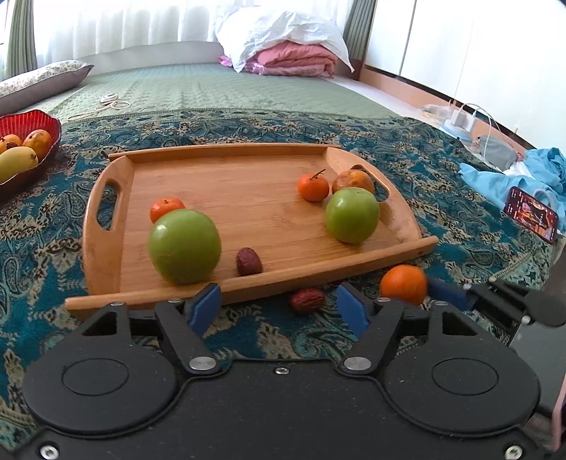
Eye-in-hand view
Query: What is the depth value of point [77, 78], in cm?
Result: roughly 81.5 centimetres
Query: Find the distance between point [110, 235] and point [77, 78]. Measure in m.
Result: roughly 1.215 metres
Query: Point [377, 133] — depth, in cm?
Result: roughly 65.4 centimetres
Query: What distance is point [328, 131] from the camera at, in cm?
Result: roughly 54.0 centimetres
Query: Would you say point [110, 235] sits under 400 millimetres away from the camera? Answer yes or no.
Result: yes
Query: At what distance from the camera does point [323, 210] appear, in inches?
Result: roughly 12.6 inches
